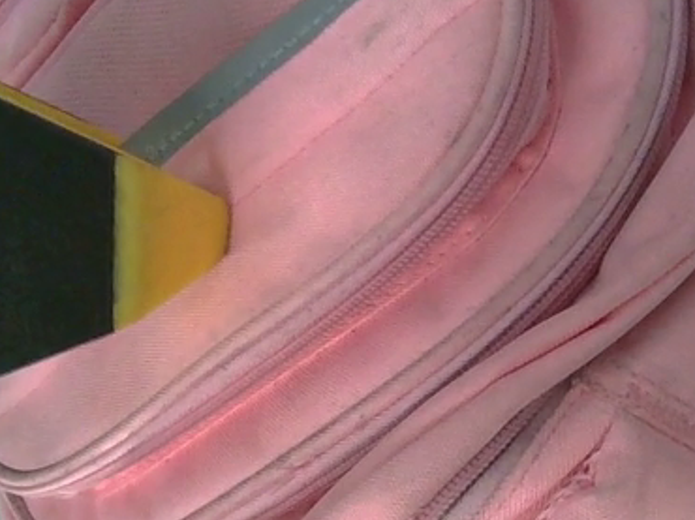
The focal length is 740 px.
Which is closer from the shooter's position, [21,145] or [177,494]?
[21,145]

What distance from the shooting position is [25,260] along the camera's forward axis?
0.14 meters

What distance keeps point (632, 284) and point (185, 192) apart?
0.10 metres

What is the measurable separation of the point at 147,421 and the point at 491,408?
89mm

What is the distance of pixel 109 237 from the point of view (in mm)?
152

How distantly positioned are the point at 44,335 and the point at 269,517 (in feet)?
0.23

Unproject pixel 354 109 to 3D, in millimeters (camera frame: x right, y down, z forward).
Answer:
(2, -33, 167)

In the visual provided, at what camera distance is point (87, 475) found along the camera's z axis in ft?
0.66

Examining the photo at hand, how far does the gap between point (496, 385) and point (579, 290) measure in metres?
0.03

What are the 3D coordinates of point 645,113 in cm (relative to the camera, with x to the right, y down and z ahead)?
(5.9, -2.9, 14.5)

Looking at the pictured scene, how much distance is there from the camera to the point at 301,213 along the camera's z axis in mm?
170

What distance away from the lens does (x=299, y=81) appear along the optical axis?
17.4 cm

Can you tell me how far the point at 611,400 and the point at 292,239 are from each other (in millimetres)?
78

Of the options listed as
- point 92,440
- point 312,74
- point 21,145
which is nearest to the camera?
point 21,145

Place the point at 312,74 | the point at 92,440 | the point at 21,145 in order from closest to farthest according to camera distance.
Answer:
the point at 21,145, the point at 312,74, the point at 92,440

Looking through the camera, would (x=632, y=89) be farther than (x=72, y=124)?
No

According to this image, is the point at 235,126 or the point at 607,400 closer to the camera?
the point at 607,400

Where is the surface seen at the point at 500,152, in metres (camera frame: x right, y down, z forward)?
(0.031, -0.022, 0.150)

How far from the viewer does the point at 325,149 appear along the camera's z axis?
170 millimetres

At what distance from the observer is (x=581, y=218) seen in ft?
0.48

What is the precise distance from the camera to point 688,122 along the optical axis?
0.476 feet

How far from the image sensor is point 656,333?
0.475 ft

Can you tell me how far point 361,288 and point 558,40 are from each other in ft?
0.22
